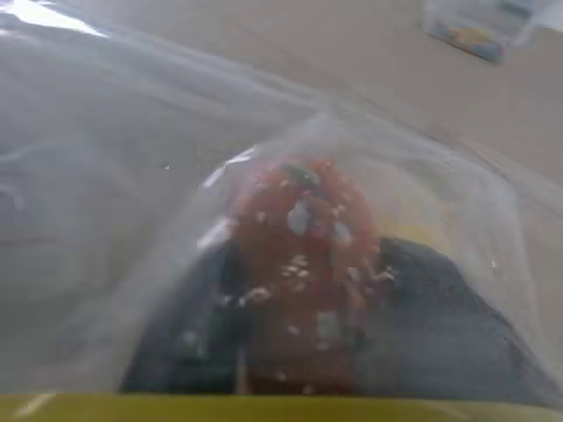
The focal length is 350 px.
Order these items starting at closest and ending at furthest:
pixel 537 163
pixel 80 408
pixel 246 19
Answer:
1. pixel 80 408
2. pixel 537 163
3. pixel 246 19

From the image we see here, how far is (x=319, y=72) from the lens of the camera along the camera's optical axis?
0.27 metres

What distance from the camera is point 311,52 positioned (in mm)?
291

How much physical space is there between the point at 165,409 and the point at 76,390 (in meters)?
0.09

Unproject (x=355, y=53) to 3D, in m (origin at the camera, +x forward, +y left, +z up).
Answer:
(0.303, -0.069, 0.139)

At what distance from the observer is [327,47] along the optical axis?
0.30 meters

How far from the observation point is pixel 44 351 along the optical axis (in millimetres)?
155

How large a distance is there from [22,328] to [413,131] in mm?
244

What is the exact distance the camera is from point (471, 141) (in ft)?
0.75

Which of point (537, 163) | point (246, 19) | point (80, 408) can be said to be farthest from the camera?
point (246, 19)

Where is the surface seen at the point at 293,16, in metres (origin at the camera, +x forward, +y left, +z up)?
(0.343, -0.016, 0.194)

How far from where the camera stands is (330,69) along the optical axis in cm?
27.4

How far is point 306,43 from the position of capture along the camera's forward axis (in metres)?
0.30

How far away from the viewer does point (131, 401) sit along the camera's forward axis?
78mm

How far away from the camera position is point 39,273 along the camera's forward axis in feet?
0.56

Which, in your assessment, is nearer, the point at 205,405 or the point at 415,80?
the point at 205,405

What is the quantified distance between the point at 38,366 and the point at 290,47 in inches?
10.89

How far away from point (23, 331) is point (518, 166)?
28.8 cm

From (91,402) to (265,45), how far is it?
0.28 meters

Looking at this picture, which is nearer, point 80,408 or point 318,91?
point 80,408

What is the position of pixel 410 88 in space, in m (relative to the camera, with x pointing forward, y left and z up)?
(0.271, -0.105, 0.097)

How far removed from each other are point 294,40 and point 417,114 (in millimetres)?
132
